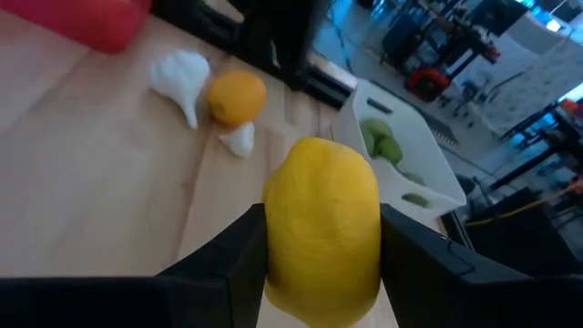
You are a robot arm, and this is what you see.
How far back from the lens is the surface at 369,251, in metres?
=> Somewhere near 0.090 metres.
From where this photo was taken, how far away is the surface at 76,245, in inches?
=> The surface at 76,245 sits about 7.5 inches away.
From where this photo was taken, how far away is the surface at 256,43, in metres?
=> Approximately 0.439 metres.
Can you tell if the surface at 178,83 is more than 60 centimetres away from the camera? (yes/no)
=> No
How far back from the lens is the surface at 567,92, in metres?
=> The depth is 3.858 metres.
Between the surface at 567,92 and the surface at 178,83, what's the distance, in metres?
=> Close to 5.212 metres.
